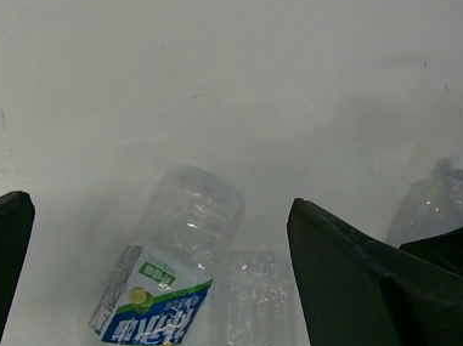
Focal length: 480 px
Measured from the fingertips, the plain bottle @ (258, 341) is 30.1 cm away.
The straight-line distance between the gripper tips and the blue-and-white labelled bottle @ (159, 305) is 19.2 cm.
